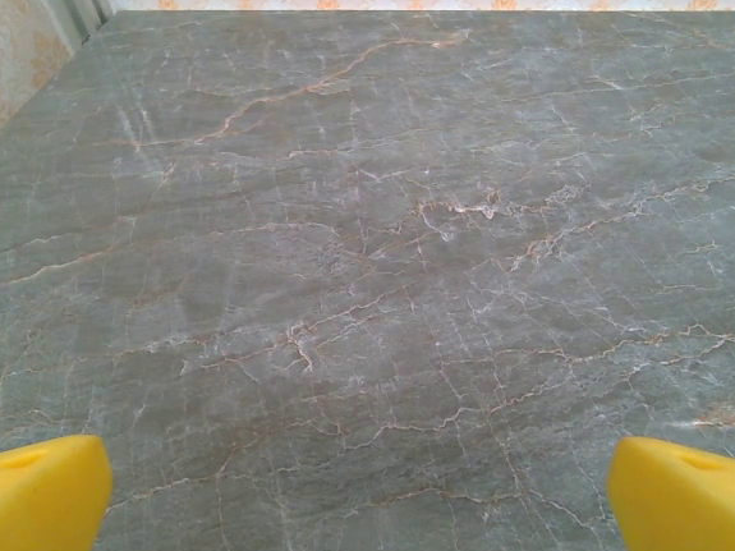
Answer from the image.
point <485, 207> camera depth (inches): 9
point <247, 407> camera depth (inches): 7
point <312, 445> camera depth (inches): 7
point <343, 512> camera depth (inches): 6
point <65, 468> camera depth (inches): 3
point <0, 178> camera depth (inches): 11
